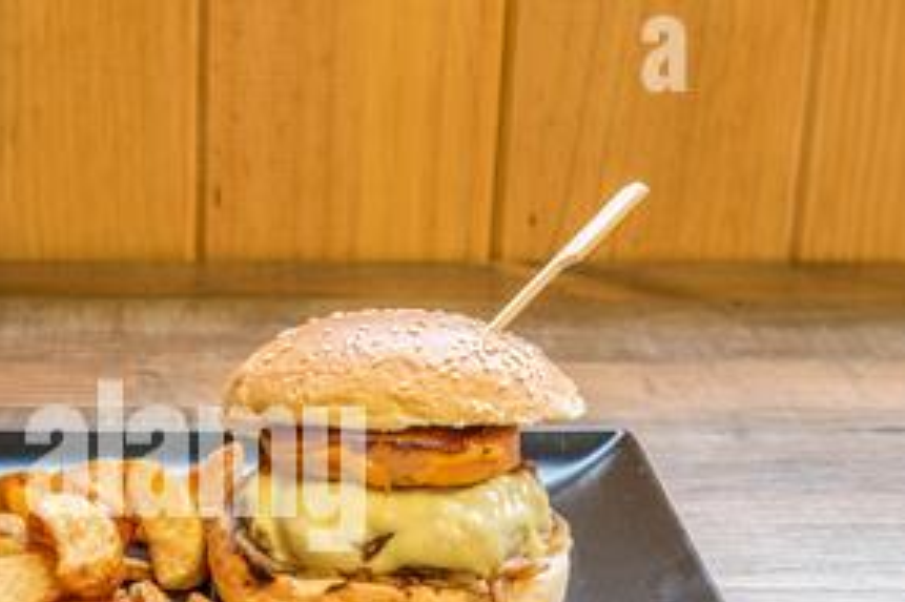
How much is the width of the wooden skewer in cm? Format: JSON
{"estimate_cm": 0.7}
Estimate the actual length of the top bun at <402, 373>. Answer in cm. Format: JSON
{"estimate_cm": 10.6}
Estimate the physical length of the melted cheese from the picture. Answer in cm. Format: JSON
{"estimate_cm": 9.3}
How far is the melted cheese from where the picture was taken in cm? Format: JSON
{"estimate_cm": 102.9}
